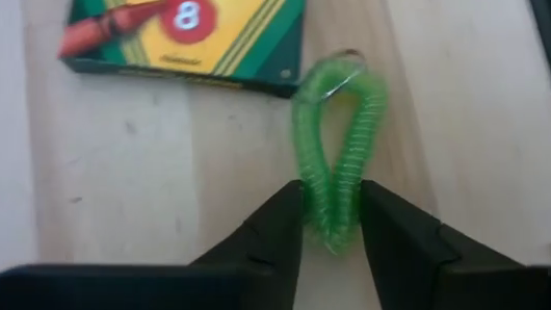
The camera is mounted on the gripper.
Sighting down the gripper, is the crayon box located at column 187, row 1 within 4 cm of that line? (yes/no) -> No.
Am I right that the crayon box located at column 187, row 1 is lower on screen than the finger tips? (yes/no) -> No.
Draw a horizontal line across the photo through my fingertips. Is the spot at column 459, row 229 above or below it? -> Below.
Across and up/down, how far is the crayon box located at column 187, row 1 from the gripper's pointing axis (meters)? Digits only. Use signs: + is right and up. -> -0.044, 0.058
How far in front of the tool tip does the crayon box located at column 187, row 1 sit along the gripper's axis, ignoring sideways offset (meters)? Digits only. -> 0.011
